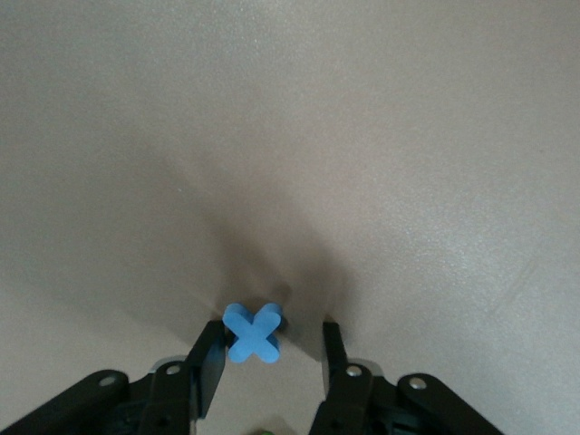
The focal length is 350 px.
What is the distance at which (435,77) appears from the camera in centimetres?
13.0

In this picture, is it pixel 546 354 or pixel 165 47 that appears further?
pixel 546 354

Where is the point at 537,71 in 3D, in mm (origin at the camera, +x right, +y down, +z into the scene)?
(90, -55, 129)

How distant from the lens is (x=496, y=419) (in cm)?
16.0

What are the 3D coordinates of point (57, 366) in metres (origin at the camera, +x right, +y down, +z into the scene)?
(-0.107, 0.066, 0.158)

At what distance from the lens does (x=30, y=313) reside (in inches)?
6.01

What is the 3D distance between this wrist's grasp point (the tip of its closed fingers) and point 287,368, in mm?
12

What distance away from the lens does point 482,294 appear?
14.7cm

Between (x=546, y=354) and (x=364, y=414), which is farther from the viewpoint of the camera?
(x=546, y=354)

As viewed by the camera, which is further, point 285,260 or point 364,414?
point 285,260

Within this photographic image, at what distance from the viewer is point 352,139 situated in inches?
5.32

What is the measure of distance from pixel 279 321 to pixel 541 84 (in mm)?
135

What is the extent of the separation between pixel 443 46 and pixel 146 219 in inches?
5.21

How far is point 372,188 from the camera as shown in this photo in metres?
0.139

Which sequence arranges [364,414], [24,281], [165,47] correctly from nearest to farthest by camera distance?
1. [364,414]
2. [165,47]
3. [24,281]

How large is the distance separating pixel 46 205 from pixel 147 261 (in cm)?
4.6

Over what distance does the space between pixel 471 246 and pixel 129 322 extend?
0.489 ft

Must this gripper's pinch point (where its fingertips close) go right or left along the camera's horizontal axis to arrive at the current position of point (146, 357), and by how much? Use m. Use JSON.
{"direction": "left", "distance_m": 0.055}

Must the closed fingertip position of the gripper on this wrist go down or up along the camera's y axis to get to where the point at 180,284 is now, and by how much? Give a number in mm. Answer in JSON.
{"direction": "up", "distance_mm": 36}

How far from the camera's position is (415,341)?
15.2 centimetres

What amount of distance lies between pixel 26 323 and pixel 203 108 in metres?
0.123

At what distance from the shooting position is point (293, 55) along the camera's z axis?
129 millimetres

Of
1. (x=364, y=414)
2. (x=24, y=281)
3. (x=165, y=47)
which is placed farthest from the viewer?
(x=24, y=281)

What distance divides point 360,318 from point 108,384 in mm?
96

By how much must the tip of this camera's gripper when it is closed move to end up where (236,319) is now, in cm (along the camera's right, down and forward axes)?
(-1.3, -2.2, -2.0)

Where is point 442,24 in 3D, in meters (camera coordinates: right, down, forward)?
(0.054, -0.071, 0.126)

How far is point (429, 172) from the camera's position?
0.450 feet
